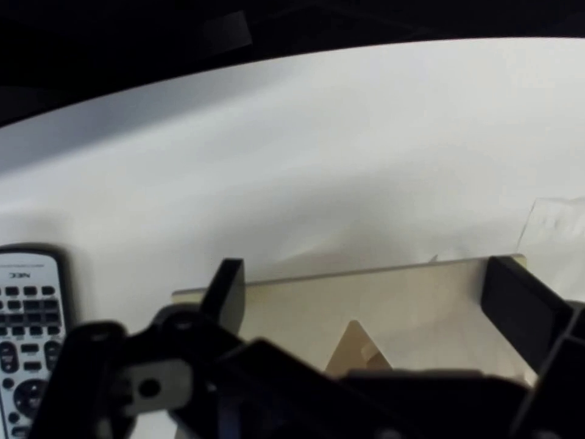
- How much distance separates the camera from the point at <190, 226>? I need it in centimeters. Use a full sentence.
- From where the picture was taken, the point at <190, 226> is about 27.9 centimeters away.
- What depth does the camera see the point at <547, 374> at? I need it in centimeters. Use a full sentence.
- The camera is separated from the point at <547, 374> by 8.9 centimeters.
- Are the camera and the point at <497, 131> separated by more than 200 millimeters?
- yes
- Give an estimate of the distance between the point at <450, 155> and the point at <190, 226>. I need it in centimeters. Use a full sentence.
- Measured in 3D, the distance from the point at <450, 155> to the point at <190, 226> is 16.8 centimeters.
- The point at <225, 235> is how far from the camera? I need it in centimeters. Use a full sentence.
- The distance between the lens and the point at <225, 235> is 28.3 centimeters.
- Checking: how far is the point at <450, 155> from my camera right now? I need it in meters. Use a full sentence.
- The estimated depth of the point at <450, 155> from the camera is 0.282 meters.
